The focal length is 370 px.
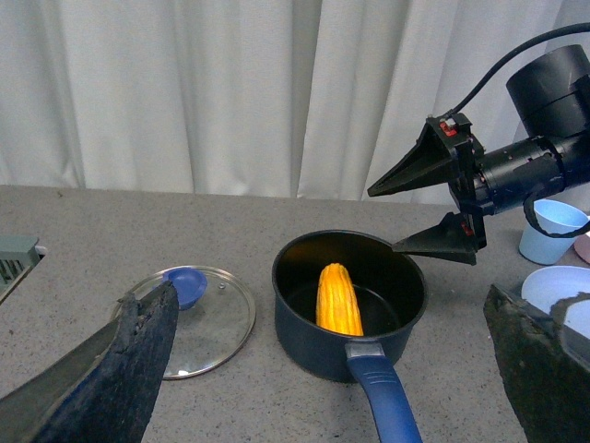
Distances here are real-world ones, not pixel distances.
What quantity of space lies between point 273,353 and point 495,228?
48.3 centimetres

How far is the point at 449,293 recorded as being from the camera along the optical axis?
51.4 centimetres

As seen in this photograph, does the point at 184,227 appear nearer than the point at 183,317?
No

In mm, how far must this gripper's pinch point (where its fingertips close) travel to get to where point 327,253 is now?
379

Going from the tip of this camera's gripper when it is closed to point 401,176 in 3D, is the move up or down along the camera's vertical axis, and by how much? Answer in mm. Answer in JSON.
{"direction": "up", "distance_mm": 65}

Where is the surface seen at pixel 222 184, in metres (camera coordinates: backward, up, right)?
(-0.698, 0.082, -0.136)

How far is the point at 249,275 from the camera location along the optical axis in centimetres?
51.7

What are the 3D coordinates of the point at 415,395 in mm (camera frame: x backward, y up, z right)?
(-379, -174, 125)

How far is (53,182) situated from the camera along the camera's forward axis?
0.688 metres

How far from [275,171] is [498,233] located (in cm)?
41.4

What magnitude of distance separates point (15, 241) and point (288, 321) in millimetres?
452

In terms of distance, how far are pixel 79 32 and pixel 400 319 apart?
0.611 metres

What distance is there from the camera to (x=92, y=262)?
1.712 ft

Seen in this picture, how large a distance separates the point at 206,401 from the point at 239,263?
0.214 m

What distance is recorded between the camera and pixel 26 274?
1.632 ft

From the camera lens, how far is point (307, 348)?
0.368 m

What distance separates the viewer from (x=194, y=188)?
2.307ft

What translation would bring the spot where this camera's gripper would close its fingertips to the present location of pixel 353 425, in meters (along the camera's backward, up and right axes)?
(-0.247, -0.170, 0.046)

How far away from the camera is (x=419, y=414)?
362 millimetres

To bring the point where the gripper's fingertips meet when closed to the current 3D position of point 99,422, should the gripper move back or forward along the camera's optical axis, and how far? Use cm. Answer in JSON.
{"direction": "back", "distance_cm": 3.6}

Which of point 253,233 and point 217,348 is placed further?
point 253,233

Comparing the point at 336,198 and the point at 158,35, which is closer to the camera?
the point at 158,35

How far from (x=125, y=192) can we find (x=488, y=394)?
2.125 ft

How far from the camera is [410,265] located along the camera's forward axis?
421 mm

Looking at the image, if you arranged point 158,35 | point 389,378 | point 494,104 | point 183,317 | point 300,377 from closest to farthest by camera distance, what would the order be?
point 389,378 < point 300,377 < point 183,317 < point 158,35 < point 494,104

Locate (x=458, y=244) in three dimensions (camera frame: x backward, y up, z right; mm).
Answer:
(-352, -16, 157)

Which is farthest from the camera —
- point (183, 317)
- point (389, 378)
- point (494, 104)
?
point (494, 104)
